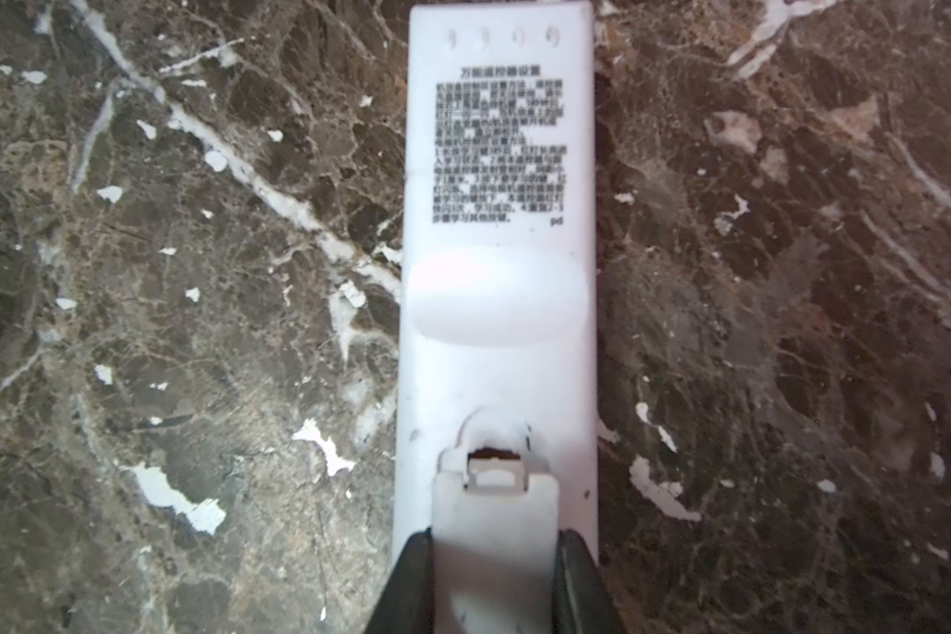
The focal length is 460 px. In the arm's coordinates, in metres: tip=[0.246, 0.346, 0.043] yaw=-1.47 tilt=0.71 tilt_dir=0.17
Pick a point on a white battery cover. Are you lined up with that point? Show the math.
White battery cover: at (495, 585)
Spot straight below the gripper: (483, 558)
Gap right in the picture ≈ 0.003 m
Gap up in the picture ≈ -0.004 m
Picture right, in the arm's axes = (cos(yaw), sin(yaw)) = (cos(-1.47), sin(-1.47)) = (0.101, -0.995)
Picture up, in the arm's axes = (-sin(yaw), cos(yaw)) = (0.995, 0.101)
Move = gap right · picture right + gap up · picture up = 0.003 · (0.101, -0.995) + (-0.004) · (0.995, 0.101) = (-0.004, -0.003) m
Target = tip + move = (0.246, 0.346) + (-0.004, -0.003) = (0.242, 0.343) m
Length of the move = √((-0.004)² + (-0.003)²) = 0.005 m
Lined up (within 0.02 m)? 0.005 < 0.02, so yes
